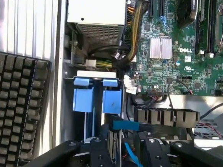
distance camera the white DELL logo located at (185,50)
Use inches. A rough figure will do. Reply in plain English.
The z-distance from the camera to the white DELL logo located at (185,50) is 12 inches.
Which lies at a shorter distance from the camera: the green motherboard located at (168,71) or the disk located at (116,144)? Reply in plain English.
The green motherboard located at (168,71) and the disk located at (116,144) differ in depth, and the closer of them is the disk.
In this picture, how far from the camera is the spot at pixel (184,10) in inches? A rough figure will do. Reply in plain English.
The distance from the camera to the spot at pixel (184,10) comes out to 10 inches.
